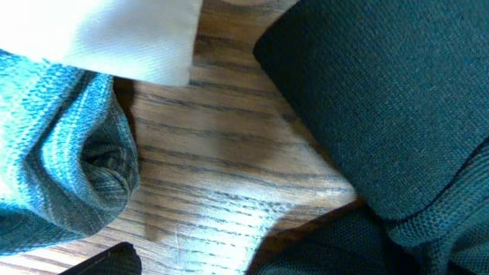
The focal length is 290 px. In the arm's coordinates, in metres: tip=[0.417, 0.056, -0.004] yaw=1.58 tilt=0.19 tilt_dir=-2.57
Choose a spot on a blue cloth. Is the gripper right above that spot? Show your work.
Blue cloth: at (66, 177)
Spot straight below the gripper: (271, 257)
Gap right in the picture ≈ -0.046 m
Gap up in the picture ≈ 0.035 m
Picture right, in the arm's axes = (cos(yaw), sin(yaw)) = (cos(1.58), sin(1.58)) = (-0.009, 1.000)
Picture up, in the arm's axes = (-sin(yaw), cos(yaw)) = (-1.000, -0.009)
Move = gap right × picture right + gap up × picture up = -0.046 × (-0.009, 1.000) + 0.035 × (-1.000, -0.009) = (-0.035, -0.046) m
Target = tip + move = (0.417, 0.056) + (-0.035, -0.046) = (0.382, 0.010) m
Distance to move = √((-0.035)² + (-0.046)²) = 0.058 m
Lined up (within 0.02 m)? 0.058 ≥ 0.02, so no
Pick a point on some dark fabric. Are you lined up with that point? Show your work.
Dark fabric: at (415, 78)
Spot straight below the gripper: (271, 257)
Gap right in the picture ≈ 0.038 m
Gap up in the picture ≈ 0.058 m
Picture right, in the arm's axes = (cos(yaw), sin(yaw)) = (cos(1.58), sin(1.58)) = (-0.009, 1.000)
Picture up, in the arm's axes = (-sin(yaw), cos(yaw)) = (-1.000, -0.009)
Move = gap right × picture right + gap up × picture up = 0.038 × (-0.009, 1.000) + 0.058 × (-1.000, -0.009) = (-0.058, 0.037) m
Target = tip + move = (0.417, 0.056) + (-0.058, 0.037) = (0.359, 0.093) m
Distance to move = √((-0.058)² + 0.037²) = 0.069 m
Lined up (within 0.02 m)? 0.069 ≥ 0.02, so no
